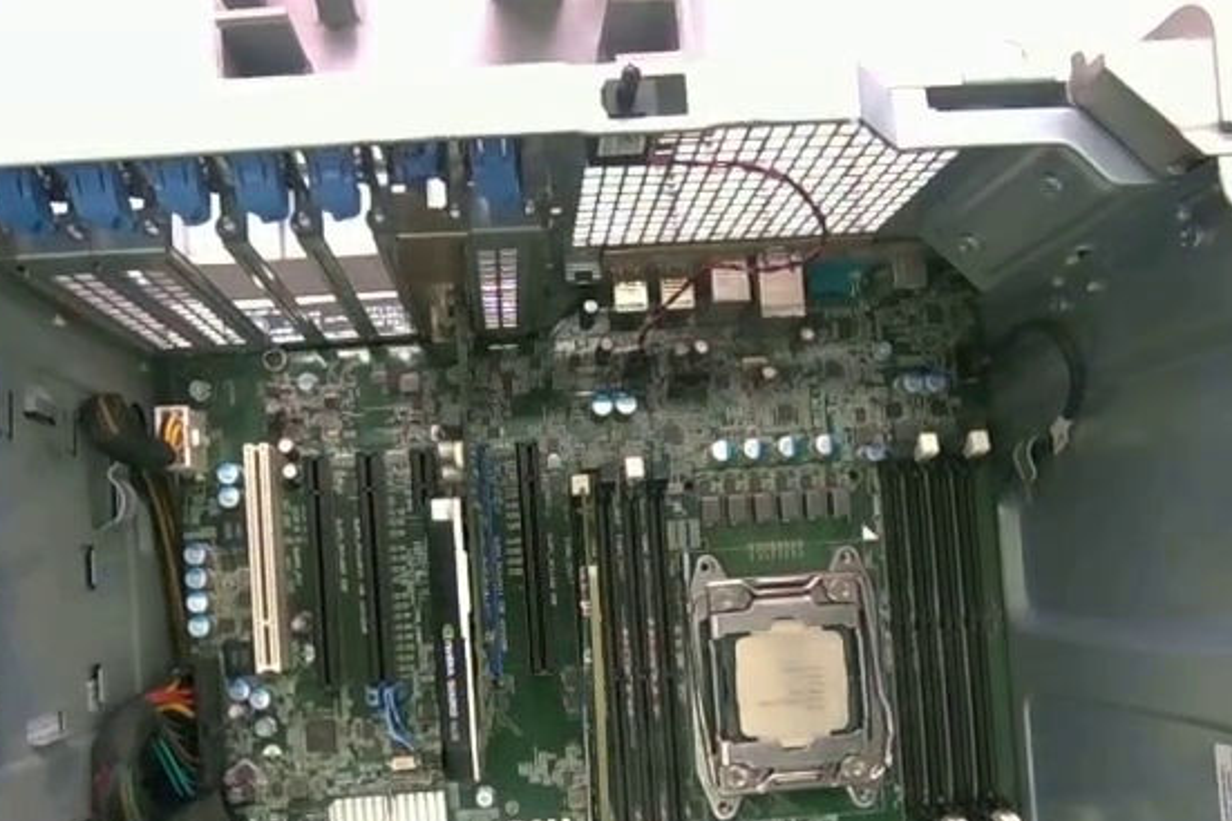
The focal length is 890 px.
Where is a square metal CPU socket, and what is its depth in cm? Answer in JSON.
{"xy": [788, 687], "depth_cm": 34.2}
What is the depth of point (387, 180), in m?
0.234
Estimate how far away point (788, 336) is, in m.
0.354
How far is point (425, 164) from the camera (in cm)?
22.7
